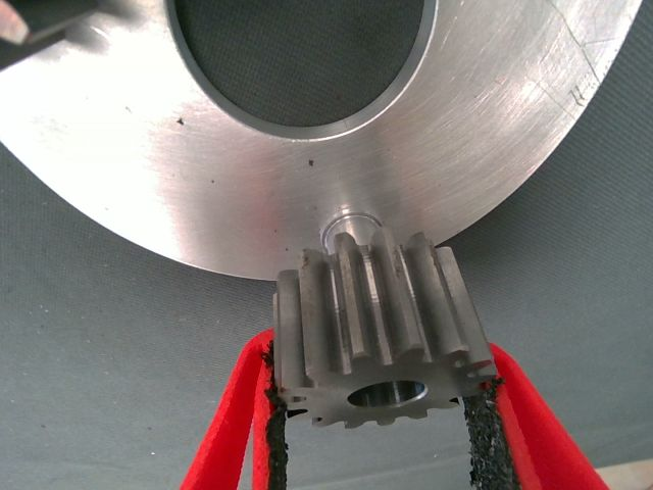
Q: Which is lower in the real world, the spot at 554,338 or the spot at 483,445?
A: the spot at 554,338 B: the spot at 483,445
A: A
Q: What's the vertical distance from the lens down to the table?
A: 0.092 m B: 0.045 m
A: A
